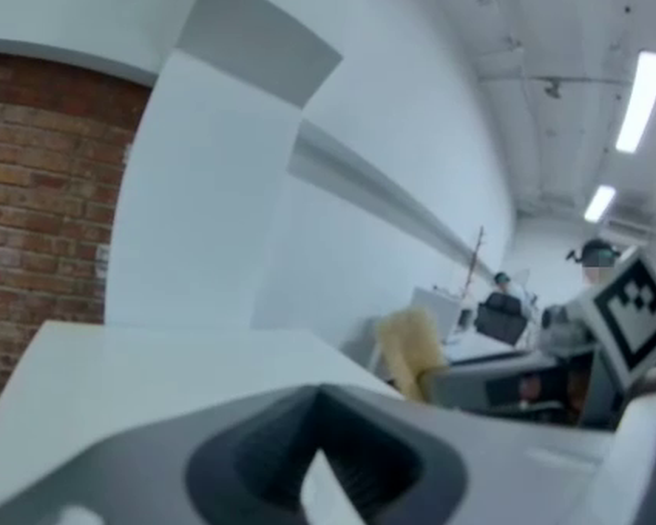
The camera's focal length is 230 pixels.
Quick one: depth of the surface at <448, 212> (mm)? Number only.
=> 1481
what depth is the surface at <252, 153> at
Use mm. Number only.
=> 571
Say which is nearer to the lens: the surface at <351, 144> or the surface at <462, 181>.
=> surface at <351, 144>
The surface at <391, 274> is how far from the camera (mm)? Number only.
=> 1425
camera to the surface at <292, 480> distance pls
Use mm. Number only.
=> 76
